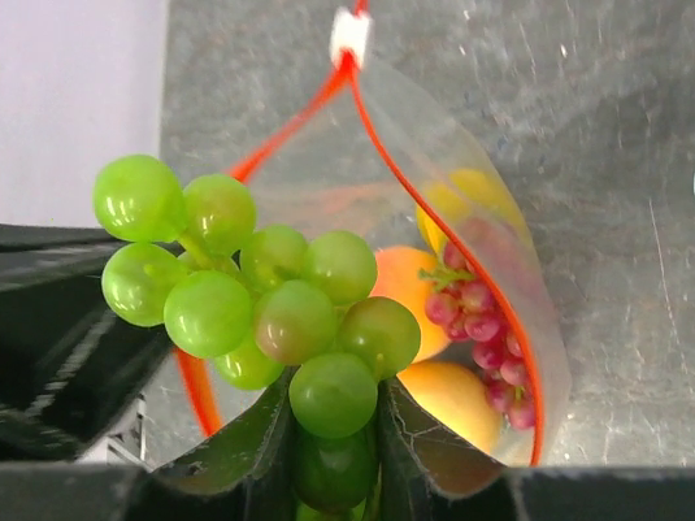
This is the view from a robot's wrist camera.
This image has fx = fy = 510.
Operator: Tell me the width of one of the green grapes in the real world.
Robot: 1.9 cm
